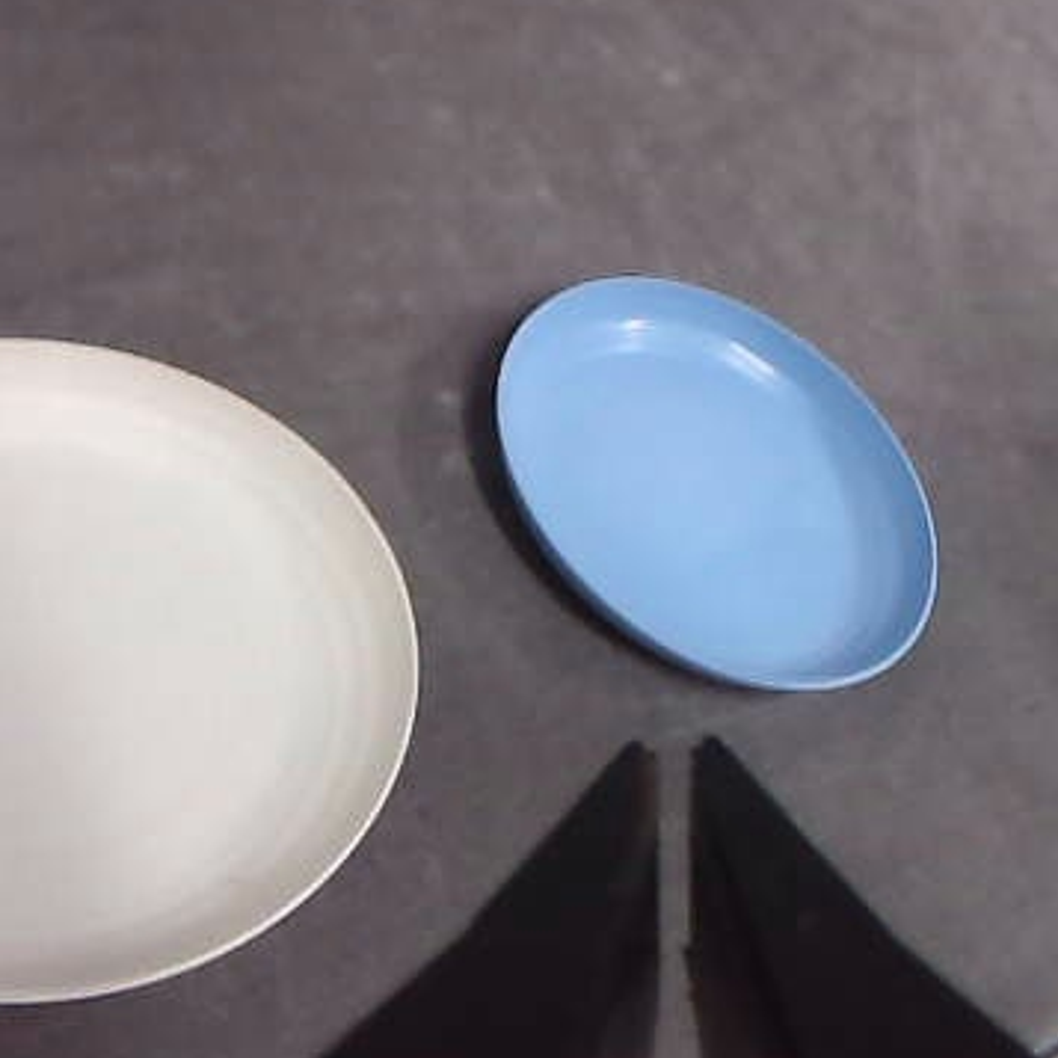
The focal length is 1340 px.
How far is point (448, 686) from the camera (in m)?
0.44
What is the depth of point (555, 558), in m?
0.47
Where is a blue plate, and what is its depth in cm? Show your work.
Location: (715, 478)
Endpoints: (511, 339), (918, 635)
Apparent size = sqrt((918 - 511)^2 + (635 - 339)^2) = 503 px
Physical size: about 19.9 cm
Distance = focal length * physical size / apparent size = 1340 * 19.9 / 503 = 53.0 cm
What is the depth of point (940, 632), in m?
0.58
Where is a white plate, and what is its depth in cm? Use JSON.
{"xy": [16, 650], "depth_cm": 38.4}
